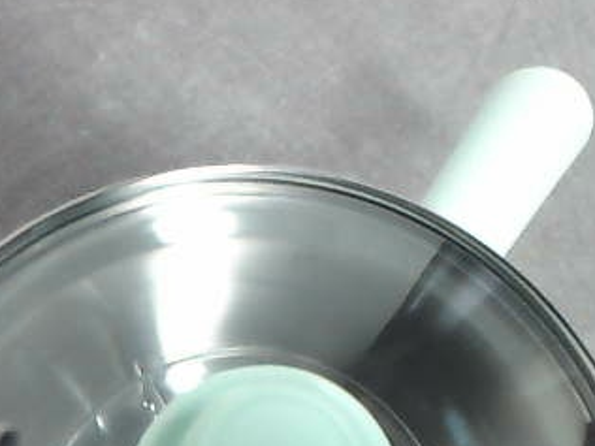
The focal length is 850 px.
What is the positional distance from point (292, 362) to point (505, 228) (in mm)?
71

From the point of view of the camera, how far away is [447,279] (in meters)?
0.203

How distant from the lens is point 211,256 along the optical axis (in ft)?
0.668

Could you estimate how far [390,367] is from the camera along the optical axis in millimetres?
214

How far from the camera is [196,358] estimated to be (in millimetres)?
206

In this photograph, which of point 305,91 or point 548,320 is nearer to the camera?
point 548,320

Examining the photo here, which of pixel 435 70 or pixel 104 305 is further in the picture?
pixel 435 70

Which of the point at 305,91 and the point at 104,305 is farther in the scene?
the point at 305,91

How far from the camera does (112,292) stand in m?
0.193

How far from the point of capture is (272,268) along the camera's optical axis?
209 millimetres

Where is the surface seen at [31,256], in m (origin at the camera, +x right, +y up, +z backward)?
(-0.057, -0.007, -0.182)

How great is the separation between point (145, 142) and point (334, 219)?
7.31 inches

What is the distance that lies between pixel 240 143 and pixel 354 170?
52 mm

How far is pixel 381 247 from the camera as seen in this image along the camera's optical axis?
0.675ft

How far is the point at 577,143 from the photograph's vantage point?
25.5 cm

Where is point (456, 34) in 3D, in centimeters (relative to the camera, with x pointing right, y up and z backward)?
(7.8, 9.2, -41.9)

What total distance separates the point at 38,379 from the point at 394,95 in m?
0.254
